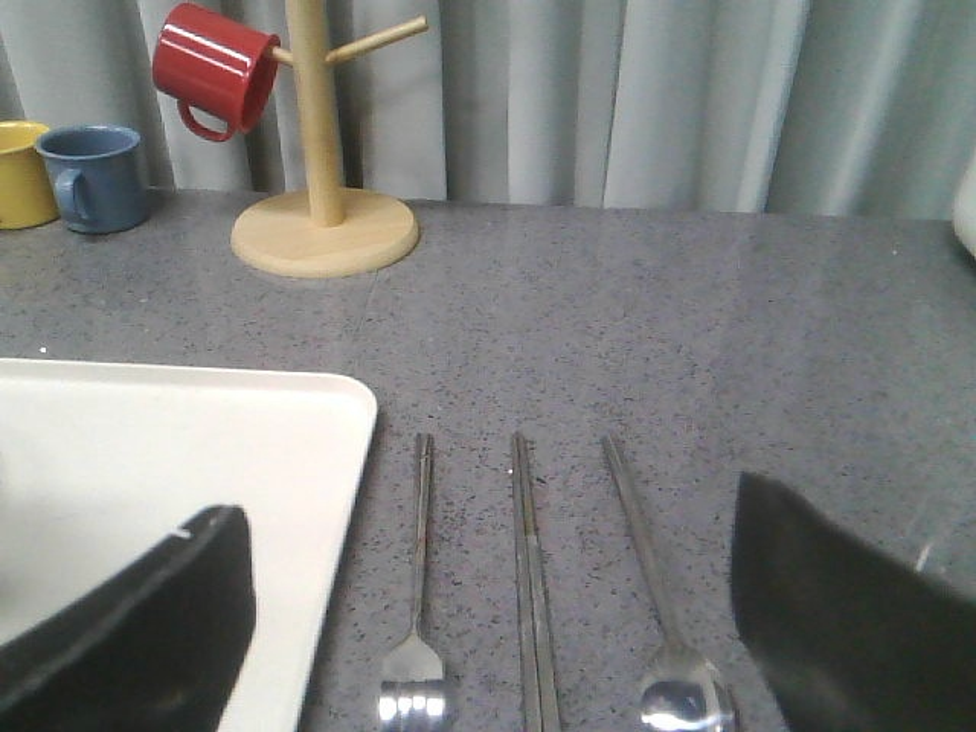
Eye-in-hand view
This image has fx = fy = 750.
quick one: in the image, would the tray at pixel (116, 450) go down or up to get to the shiny silver utensil at pixel (687, 694)?
=> down
Pretend the robot grabs the tray at pixel (116, 450) and brings it to the shiny silver utensil at pixel (687, 694). Does the gripper carry it left or right in the frame?
=> right
